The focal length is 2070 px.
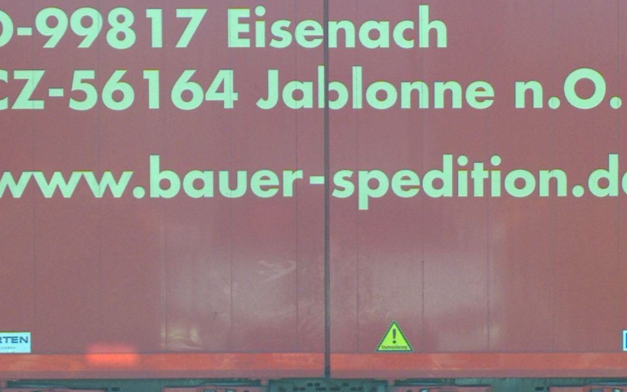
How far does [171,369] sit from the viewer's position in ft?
20.7

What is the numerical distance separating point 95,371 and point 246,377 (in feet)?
1.50

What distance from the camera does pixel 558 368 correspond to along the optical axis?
20.6 feet

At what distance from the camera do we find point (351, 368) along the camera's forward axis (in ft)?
20.7

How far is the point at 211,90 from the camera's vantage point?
6335mm

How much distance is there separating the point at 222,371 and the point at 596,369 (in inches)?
44.9

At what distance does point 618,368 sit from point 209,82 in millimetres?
1513

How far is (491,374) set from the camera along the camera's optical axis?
6.32 meters

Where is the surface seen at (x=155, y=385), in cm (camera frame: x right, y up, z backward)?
(-48, -57, -631)

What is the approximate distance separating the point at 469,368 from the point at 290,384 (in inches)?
21.6

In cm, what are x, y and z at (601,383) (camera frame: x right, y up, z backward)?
(88, -57, -628)

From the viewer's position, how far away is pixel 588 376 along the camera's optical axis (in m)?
6.27

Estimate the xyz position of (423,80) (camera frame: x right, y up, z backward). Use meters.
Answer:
(0.34, 0.36, -6.43)

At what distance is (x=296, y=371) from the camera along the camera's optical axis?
6.32m

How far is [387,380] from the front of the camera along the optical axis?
632 centimetres

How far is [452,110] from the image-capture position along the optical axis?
6457mm

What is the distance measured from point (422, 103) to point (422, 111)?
0.08 ft

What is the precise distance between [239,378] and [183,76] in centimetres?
95
